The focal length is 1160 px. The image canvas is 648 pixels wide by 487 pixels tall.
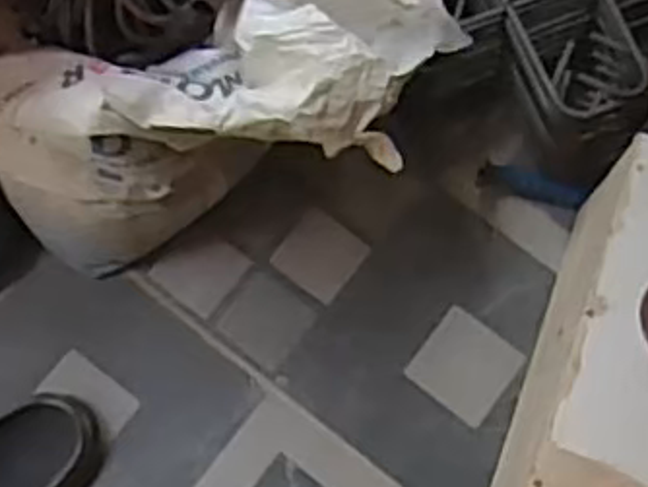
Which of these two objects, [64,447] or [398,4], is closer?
[398,4]

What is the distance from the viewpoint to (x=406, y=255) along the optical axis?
3.709 feet

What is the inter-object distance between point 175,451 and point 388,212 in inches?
11.98

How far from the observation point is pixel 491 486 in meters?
1.08

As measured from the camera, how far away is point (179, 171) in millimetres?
964

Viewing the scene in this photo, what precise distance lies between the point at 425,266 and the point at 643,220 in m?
0.26

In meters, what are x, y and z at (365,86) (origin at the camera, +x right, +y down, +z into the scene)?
(0.031, -0.117, 0.858)

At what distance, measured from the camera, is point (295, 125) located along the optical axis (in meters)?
0.86

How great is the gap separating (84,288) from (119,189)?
0.16 meters

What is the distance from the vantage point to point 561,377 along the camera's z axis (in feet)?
2.99

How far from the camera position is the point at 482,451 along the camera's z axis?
1090 millimetres

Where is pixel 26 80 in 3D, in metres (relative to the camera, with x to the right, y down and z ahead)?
(-0.231, -0.126, 0.898)

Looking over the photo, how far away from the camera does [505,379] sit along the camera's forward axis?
3.624 ft

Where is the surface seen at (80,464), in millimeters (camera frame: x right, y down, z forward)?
(-222, 201, 1065)

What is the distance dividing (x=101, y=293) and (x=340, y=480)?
0.932ft

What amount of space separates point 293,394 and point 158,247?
189 millimetres

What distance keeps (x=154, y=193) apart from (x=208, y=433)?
24.6cm

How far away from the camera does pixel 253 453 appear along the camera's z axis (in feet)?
3.54

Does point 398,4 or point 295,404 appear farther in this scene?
point 295,404

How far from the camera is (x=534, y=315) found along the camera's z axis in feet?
3.69
